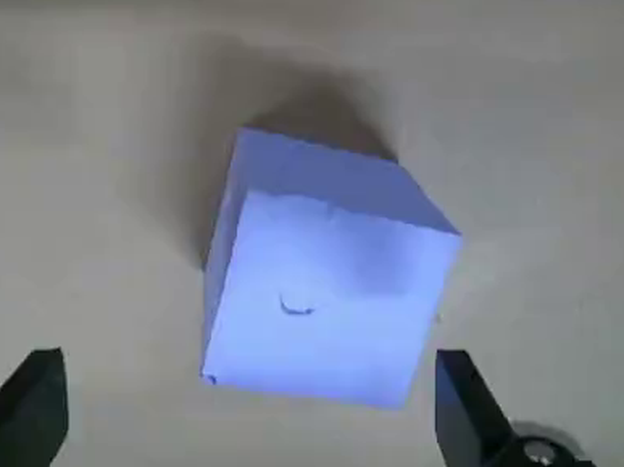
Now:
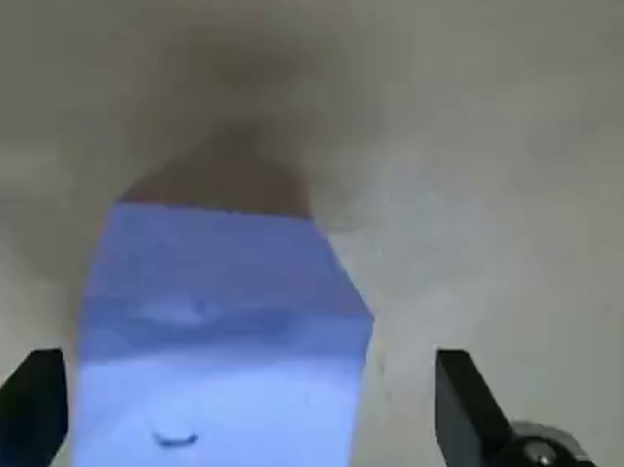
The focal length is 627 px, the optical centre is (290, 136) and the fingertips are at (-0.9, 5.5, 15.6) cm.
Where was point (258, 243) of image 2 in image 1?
[358, 176]
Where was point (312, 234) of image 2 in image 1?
[400, 171]
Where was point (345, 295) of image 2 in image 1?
[435, 217]
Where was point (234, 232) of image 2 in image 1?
[336, 166]
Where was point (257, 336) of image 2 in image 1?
[364, 238]
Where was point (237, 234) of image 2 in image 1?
[339, 167]
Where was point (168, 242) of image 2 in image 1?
[291, 160]
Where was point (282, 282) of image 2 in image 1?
[387, 205]
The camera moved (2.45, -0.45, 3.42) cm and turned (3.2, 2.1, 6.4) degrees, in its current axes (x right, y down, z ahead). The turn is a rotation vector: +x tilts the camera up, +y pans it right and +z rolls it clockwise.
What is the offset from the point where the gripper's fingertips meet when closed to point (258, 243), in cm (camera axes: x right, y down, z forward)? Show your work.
Match in image 1: (358, 176)
Lens distortion: small
Corrected for the turn = (358, 176) rotated by (-3.2, -2.1, -6.4) degrees = (341, 204)
Disparity in x = 341 - 258 = 83 px
Pixels from centre = 341 - 290 = 51 px
Depth = (focal length * move right - pixels from centre * move ahead) / disparity = (627 * 2.45 - 51 * 3.42) / 83 = (1536.15 - 174.42) / 83 = 1361.73 / 83 = 16.4 cm
Right of the camera = (x - centre x) * depth / focal length = (258 - 290) * 16.4 / 627 = -0.8 cm
Down from the camera = (y - centre y) * depth / focal length = (243 - 136) * 16.4 / 627 = 2.8 cm
Offset = (right, down, depth) - fingertips = (-0.8, 2.8, 16.4) - (-0.9, 5.5, 15.6) = (0.1, -2.7, 0.8) cm
Would closing now pinch that exact spot? no
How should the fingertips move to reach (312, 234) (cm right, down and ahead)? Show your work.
Match in image 1: (400, 171)
Lens distortion: small
Corrected for the turn = (400, 171) rotated by (-3.2, -2.1, -6.4) degrees = (382, 195)
Disparity in x = 382 - 312 = 70 px
Pixels from centre = 382 - 290 = 92 px
Depth = (focal length * move right - pixels from centre * move ahead) / disparity = (627 * 2.45 - 92 * 3.42) / 70 = (1536.15 - 314.64) / 70 = 1221.51 / 70 = 17.5 cm
Right of the camera = (x - centre x) * depth / focal length = (312 - 290) * 17.5 / 627 = 0.6 cm
Down from the camera = (y - centre y) * depth / focal length = (234 - 136) * 17.5 / 627 = 2.7 cm
Offset = (right, down, depth) - fingertips = (0.6, 2.7, 17.5) - (-0.9, 5.5, 15.6) = (1.5, -2.8, 1.9) cm
Would closing now pinch that exact spot? no
